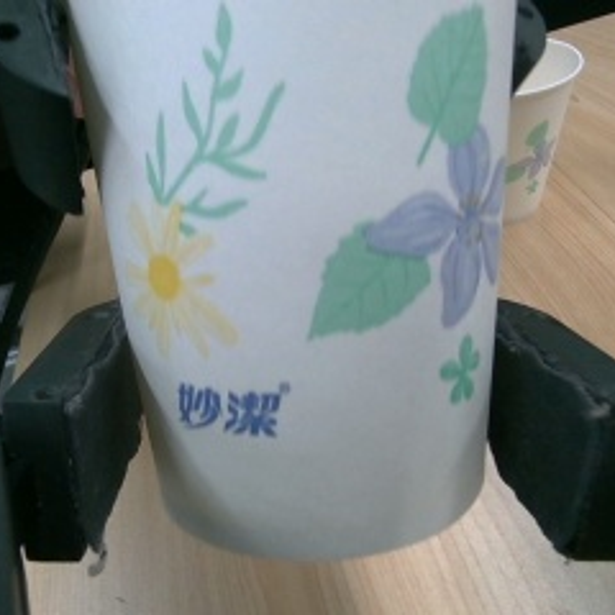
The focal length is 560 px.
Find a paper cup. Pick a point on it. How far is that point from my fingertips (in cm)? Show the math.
Where the fingertips would meet: pixel (304, 339), depth ≈ 11.2 cm
Paper cup: pixel (295, 121), depth ≈ 5.8 cm
Forward = object depth - fingertip depth = 5.8 - 11.2 = -5.4 cm
Right of the fingertips ≈ -0.5 cm
Down from the fingertips ≈ -2.6 cm
Total distance = sqrt(forward^2 + right^2 + down^2) = sqrt((-5.4)^2 + (-0.5)^2 + (-2.6)^2) = 6.0 cm
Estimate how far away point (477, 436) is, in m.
0.08
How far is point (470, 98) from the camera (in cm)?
6.2
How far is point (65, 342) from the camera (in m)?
0.08
